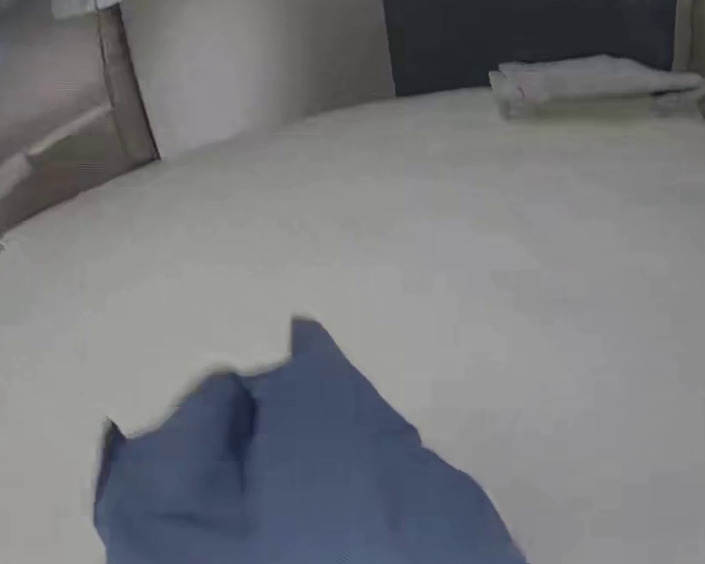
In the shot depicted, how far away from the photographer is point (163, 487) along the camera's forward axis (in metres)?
0.194

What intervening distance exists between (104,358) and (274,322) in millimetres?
155

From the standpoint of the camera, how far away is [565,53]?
7.183 feet

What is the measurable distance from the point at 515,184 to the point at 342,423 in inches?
12.49

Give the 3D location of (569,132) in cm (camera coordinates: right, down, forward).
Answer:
(25.6, -20.1, 56.1)

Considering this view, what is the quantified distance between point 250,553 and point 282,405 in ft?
0.245

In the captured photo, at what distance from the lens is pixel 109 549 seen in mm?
177

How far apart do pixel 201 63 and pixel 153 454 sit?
104.29 inches

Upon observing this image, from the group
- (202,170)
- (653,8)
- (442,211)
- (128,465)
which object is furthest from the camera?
(653,8)

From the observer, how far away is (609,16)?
2044 mm

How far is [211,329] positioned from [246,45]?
2443mm

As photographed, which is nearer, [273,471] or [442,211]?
[273,471]

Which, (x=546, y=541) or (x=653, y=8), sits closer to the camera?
(x=546, y=541)

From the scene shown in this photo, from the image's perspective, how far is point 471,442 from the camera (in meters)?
0.193

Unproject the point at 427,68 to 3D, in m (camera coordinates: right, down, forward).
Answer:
(0.307, -1.097, 2.354)

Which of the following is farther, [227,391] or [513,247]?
[513,247]

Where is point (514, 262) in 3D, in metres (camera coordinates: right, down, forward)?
(0.106, -0.015, 0.311)

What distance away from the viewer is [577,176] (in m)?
0.429

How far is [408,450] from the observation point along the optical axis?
179 mm

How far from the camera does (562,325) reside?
0.244m

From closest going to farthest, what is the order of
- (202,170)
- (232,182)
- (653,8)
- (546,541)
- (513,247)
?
(546,541) → (513,247) → (232,182) → (202,170) → (653,8)

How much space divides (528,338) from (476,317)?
0.036m

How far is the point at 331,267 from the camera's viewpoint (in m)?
0.366
